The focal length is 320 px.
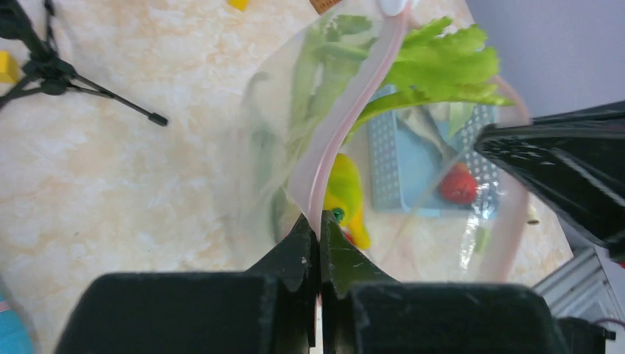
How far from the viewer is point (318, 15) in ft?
1.79

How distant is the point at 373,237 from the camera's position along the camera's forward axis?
1.608 feet

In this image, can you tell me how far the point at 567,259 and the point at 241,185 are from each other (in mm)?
675

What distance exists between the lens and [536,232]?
63.1cm

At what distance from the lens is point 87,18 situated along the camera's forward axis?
404mm

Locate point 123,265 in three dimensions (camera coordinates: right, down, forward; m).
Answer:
(-0.222, 0.101, 0.360)

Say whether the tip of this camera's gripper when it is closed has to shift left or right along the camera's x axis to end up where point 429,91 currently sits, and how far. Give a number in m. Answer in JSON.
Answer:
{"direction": "right", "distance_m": 0.057}

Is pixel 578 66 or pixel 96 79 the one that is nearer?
pixel 96 79

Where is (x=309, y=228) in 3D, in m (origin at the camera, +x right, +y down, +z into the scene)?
(-0.003, 0.019, 0.117)

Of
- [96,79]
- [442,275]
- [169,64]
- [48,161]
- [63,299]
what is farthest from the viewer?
[442,275]

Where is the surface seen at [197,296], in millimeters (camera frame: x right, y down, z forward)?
(-12, 12, 33)

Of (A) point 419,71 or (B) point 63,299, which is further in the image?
(B) point 63,299

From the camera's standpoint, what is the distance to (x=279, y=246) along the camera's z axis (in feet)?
0.33

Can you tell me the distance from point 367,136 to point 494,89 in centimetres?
36.9

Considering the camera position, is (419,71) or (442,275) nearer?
(419,71)

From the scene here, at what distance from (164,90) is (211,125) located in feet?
0.24

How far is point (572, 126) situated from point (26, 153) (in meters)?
0.49

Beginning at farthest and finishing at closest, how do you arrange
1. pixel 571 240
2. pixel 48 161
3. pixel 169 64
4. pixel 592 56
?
1. pixel 571 240
2. pixel 592 56
3. pixel 169 64
4. pixel 48 161

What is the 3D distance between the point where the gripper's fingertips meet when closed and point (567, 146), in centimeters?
12.7

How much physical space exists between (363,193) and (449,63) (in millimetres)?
359

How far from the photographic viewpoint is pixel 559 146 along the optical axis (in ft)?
0.51

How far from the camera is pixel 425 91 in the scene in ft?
0.53

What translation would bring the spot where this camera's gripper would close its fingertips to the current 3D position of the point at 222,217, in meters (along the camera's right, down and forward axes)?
(-0.124, 0.033, 0.264)

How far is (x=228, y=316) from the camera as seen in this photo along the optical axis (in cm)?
3.1

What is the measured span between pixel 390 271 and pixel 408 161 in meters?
0.18

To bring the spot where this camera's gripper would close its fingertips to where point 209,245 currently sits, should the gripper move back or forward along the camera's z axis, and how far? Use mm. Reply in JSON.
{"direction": "forward", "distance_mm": 251}

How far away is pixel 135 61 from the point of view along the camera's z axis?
1.360 ft
